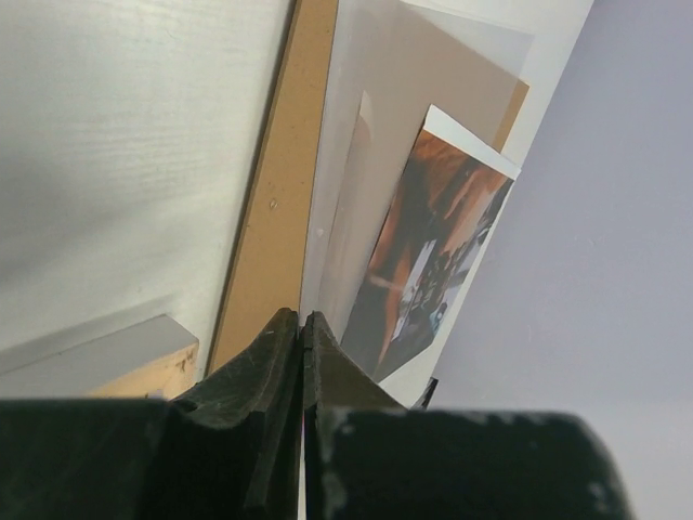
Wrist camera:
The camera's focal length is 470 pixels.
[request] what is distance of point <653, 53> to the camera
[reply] about 64.0cm
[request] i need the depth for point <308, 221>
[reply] about 24.2cm
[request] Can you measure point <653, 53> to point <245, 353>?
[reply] about 74.6cm
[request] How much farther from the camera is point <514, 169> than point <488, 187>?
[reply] about 8.6cm
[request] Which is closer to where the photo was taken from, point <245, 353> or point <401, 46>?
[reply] point <245, 353>
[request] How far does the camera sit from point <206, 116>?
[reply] about 15.6cm
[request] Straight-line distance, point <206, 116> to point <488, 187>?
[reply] about 45.5cm
